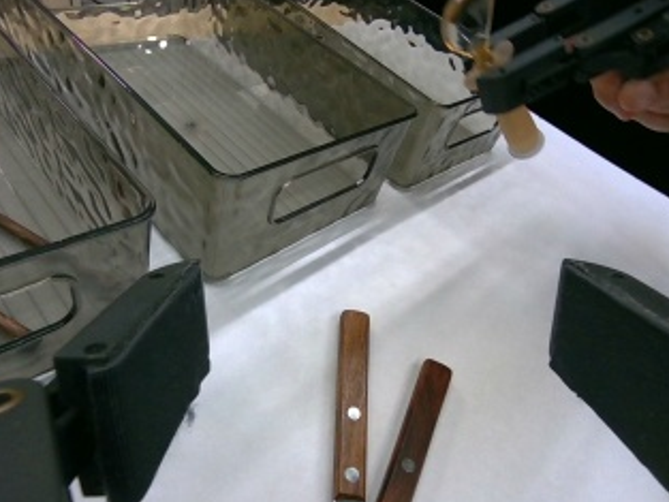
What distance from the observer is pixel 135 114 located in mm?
229

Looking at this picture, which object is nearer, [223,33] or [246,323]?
[246,323]

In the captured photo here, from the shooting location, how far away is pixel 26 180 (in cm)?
26.4

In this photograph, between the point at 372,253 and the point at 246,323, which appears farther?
the point at 372,253

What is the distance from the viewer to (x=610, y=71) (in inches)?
8.39

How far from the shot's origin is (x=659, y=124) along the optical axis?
0.822 feet

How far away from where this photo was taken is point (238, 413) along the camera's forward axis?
0.690ft

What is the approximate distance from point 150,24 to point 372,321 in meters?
0.33

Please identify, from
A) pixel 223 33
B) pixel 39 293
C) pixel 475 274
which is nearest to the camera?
pixel 39 293

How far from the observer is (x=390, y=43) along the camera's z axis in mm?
490

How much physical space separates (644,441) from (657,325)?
0.02m

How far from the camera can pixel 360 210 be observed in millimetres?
332

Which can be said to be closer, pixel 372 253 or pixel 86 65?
pixel 86 65

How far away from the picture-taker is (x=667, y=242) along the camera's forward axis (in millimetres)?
424

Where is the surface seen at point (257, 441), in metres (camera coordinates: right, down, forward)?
(-0.034, 0.084, 0.204)

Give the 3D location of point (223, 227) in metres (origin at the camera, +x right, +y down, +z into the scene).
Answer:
(-0.053, -0.011, 0.225)

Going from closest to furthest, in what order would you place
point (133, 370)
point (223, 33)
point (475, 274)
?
point (133, 370)
point (475, 274)
point (223, 33)

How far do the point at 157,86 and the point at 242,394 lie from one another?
10.38 inches

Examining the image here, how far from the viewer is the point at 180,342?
0.09 metres

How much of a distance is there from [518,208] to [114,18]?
0.37m

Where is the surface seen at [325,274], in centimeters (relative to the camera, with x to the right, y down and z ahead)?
(-0.5, 1.4, 28.2)

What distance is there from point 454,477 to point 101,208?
0.21 metres

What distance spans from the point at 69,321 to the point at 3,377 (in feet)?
0.10
